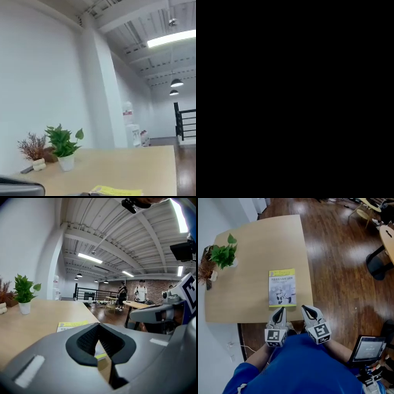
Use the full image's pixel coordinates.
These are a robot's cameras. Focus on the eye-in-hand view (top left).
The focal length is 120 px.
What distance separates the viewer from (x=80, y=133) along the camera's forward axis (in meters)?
0.683

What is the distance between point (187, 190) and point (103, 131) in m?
1.392

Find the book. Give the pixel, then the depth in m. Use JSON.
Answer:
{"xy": [116, 192], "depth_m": 0.311}

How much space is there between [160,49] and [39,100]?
3.621m

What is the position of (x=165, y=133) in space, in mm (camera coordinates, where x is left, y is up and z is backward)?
(-3097, -1412, -4805)

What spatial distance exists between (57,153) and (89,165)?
21.9cm

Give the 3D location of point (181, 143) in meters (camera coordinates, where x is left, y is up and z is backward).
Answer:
(-2.413, -1.146, -2.813)

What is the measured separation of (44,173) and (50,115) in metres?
0.632

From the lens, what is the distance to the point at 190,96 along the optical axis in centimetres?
466.7

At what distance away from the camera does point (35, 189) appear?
111 mm

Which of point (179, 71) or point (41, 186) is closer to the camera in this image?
point (41, 186)

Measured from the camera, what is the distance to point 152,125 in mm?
5098

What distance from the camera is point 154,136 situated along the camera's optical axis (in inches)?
196.84

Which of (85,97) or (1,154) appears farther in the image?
(85,97)

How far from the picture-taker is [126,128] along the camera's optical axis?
2.148m

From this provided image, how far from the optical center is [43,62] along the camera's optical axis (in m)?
1.260

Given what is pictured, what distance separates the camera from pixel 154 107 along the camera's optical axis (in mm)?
5353

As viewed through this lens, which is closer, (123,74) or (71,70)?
(71,70)
